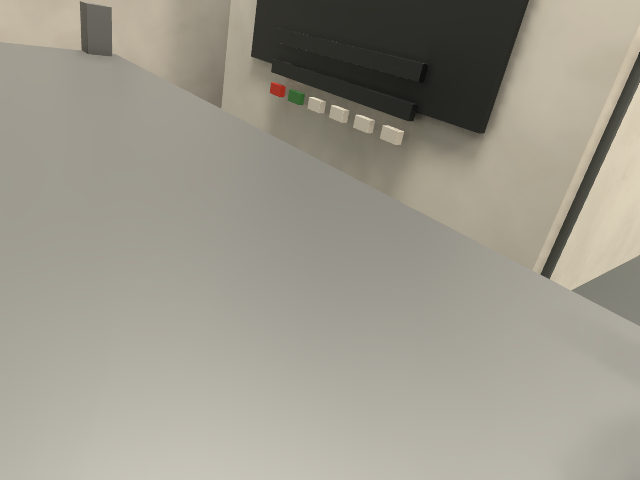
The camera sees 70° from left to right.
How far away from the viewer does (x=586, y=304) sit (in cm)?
21.1

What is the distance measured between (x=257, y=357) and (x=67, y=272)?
0.08 m

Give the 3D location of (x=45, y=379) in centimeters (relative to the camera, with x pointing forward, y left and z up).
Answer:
(11.7, 7.0, -3.5)

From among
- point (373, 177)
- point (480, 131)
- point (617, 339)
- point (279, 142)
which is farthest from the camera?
point (373, 177)

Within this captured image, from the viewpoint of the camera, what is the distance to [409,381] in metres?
0.14

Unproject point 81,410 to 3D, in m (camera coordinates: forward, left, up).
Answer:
(0.111, 0.057, -0.041)

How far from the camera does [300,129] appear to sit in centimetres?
213.7

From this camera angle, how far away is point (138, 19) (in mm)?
3161

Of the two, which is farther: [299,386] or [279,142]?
[279,142]

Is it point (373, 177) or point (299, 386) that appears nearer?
point (299, 386)

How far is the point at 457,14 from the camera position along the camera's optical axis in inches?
56.06

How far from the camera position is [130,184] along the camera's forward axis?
240 millimetres

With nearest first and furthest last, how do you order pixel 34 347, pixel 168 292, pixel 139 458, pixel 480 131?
1. pixel 139 458
2. pixel 34 347
3. pixel 168 292
4. pixel 480 131

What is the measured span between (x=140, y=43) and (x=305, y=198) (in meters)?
3.50

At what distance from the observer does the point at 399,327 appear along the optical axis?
167 millimetres

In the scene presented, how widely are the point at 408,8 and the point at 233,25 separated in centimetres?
121.2

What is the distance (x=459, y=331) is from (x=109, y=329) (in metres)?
0.12

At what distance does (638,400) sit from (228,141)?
0.954 feet

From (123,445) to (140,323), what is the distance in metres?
0.04

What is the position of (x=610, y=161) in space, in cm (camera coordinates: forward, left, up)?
(140.0, -88.3, 23.8)

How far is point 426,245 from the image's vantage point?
238 mm

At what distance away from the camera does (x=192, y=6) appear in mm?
3345
